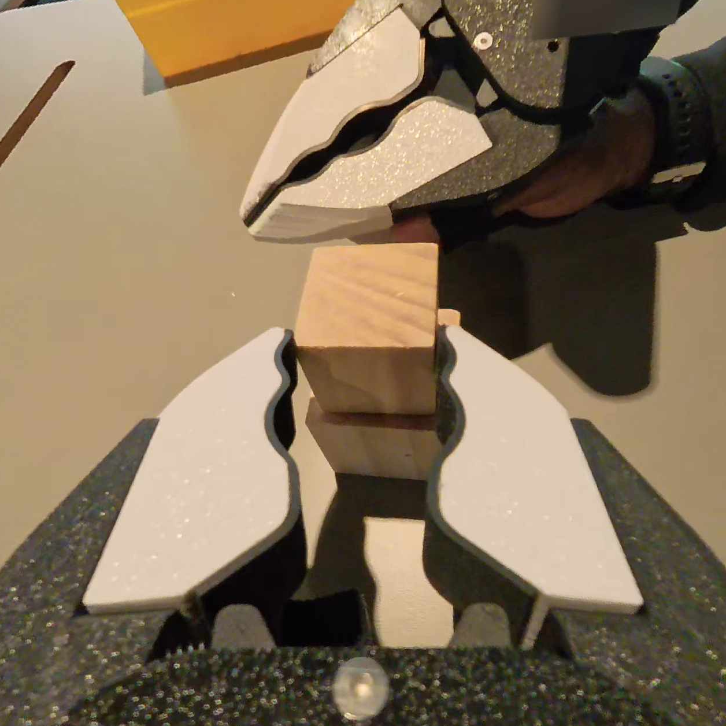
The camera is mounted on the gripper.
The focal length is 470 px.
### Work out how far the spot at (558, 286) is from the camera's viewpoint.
The depth is 234 mm.

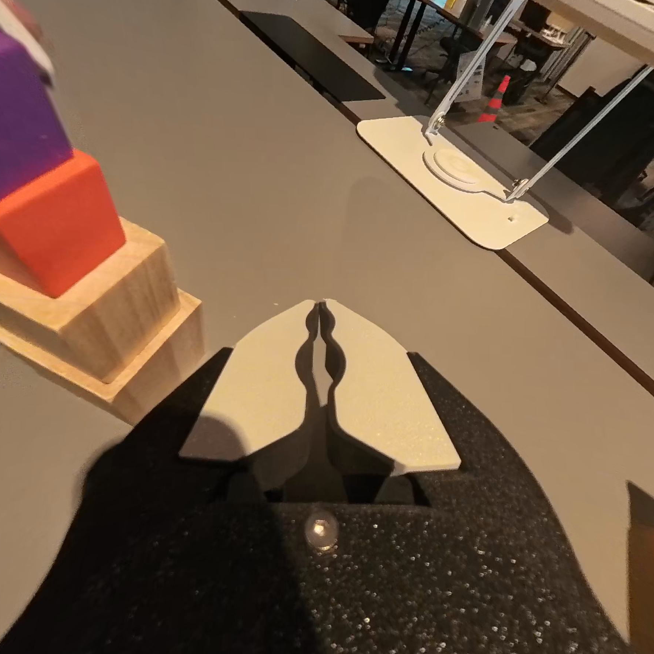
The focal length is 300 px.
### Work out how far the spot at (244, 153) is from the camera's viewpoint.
The depth is 269 mm.

